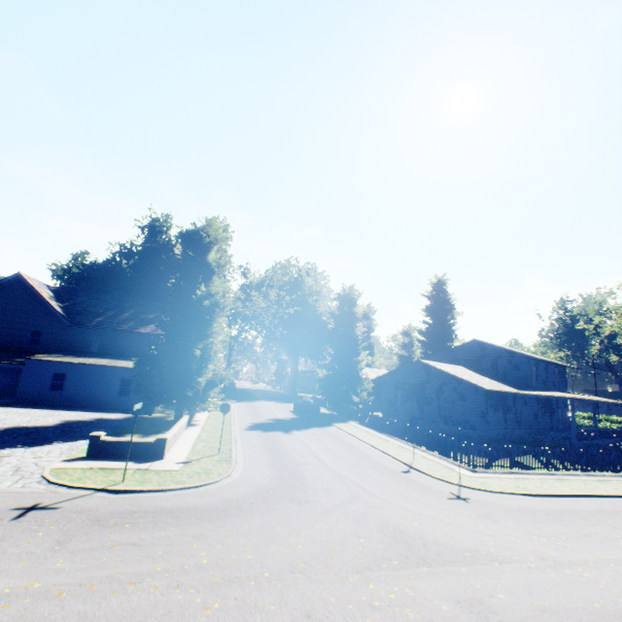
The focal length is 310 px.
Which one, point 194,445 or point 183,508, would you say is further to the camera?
point 194,445

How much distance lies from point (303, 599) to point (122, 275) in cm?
4535

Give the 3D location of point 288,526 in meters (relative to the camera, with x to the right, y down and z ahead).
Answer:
(-0.62, 5.81, 8.39)

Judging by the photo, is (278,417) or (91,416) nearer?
(91,416)

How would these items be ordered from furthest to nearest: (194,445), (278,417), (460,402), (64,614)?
(278,417) > (460,402) > (194,445) > (64,614)

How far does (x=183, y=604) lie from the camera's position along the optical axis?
5.32 m

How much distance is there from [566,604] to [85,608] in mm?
8960

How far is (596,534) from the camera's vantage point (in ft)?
32.1

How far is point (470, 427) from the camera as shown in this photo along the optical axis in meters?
25.5

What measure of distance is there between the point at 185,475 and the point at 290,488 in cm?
384

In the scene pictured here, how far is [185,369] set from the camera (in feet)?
73.4

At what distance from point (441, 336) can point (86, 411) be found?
51.9m

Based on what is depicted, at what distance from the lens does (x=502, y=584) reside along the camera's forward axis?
22.1 ft

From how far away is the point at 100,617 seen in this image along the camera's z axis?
4891mm

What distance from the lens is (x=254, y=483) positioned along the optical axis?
37.3ft

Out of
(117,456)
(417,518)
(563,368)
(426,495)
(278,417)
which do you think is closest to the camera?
(417,518)

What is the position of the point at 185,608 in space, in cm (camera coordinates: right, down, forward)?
(-211, 500, 522)

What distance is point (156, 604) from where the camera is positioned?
17.2ft

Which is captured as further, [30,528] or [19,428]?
[19,428]

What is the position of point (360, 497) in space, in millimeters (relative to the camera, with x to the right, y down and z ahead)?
(1740, 6597, 11023)

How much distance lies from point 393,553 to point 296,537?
7.78 feet

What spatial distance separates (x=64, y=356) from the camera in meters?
27.1

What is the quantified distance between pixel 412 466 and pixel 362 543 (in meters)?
8.95
